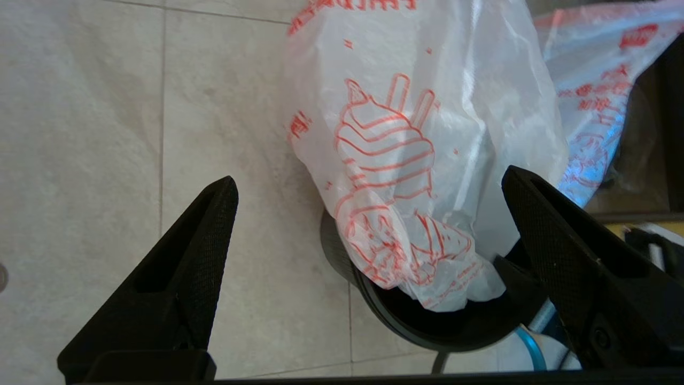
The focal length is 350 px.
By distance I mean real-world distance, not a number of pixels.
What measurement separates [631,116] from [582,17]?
1.112 feet

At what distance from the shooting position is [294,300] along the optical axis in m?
0.596

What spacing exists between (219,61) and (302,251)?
35.6 centimetres

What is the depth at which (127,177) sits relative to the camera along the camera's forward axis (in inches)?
21.28

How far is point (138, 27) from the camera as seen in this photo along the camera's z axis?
0.567 metres

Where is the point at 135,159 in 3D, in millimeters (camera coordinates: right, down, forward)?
(-317, -57, 546)

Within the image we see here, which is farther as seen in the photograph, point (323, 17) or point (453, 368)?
point (453, 368)

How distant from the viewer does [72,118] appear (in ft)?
1.728

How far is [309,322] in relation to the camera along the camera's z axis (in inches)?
23.62

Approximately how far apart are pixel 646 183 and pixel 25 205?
1118 mm

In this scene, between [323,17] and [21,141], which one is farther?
[21,141]

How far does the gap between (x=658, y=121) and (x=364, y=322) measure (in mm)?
730

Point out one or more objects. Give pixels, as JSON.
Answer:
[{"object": "new bag", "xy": [406, 133]}]

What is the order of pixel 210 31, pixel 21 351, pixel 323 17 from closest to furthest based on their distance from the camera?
pixel 323 17 → pixel 21 351 → pixel 210 31

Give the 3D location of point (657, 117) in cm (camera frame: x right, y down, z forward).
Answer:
(65.6, -16.0, 71.6)

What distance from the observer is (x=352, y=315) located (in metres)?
0.622

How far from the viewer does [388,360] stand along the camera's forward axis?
0.634m

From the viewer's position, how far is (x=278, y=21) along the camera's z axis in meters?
0.638
